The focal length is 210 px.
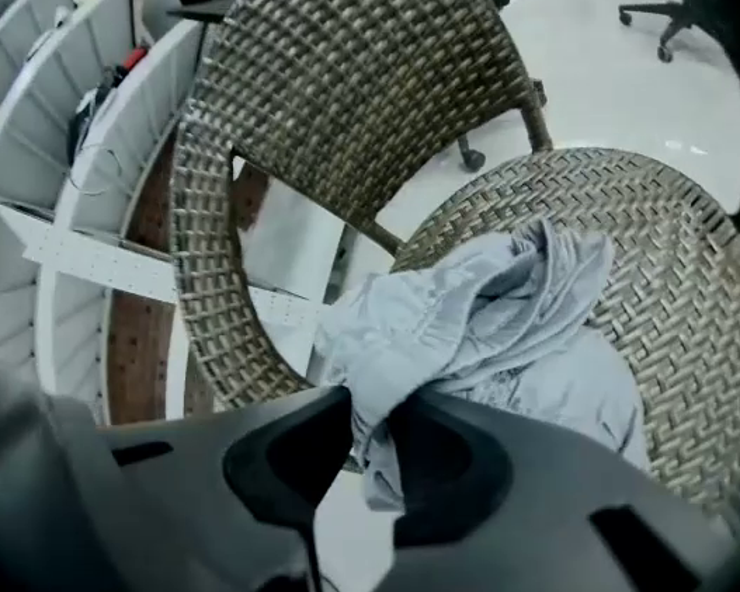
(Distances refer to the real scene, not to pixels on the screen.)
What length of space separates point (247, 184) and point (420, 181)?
99.3cm

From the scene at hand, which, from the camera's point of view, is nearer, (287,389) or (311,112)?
(311,112)

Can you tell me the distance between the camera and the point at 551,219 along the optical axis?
15.6cm

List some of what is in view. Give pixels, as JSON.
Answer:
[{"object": "grey garment", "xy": [507, 309]}]

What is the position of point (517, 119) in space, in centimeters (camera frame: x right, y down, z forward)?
(52.4, -61.9, 51.3)

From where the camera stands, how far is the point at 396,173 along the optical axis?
8.28 inches

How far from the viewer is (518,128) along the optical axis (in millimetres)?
510

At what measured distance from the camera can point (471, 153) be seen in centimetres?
56.3

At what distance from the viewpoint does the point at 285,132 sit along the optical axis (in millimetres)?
164

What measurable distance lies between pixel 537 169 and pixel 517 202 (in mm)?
49

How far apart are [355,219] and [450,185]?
0.608 meters

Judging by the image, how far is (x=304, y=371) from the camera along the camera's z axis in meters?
0.809

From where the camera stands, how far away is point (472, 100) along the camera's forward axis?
0.465 feet

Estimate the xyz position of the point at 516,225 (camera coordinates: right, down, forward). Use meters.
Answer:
(0.146, -0.070, 0.180)

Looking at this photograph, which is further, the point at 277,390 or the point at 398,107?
the point at 277,390

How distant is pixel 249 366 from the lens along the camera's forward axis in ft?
0.655

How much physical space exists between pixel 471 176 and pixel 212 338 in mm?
806

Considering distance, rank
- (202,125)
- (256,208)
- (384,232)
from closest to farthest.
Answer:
(202,125)
(384,232)
(256,208)
